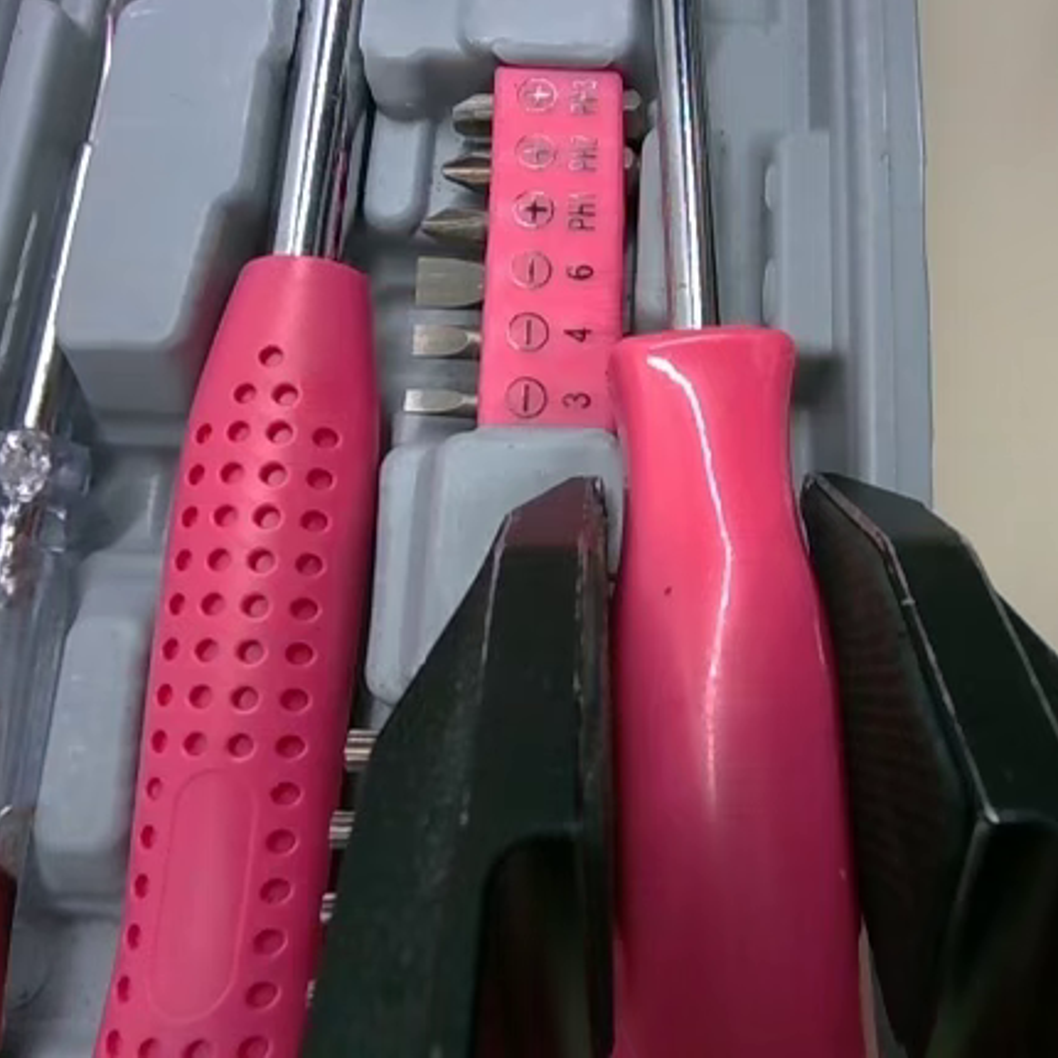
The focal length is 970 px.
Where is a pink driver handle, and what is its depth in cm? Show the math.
Position in the image: (271, 522)
Edge pixels: (154, 650), (349, 677)
Size in pixels = √((349 − 154)² + (677 − 650)²) = 197 px
True size ≈ 1.8 cm
Depth = focal length × true size ÷ size in pixels = 970 × 1.8 ÷ 197 = 8.9 cm
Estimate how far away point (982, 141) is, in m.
0.134
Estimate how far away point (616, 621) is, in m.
0.087
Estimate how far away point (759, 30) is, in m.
0.121
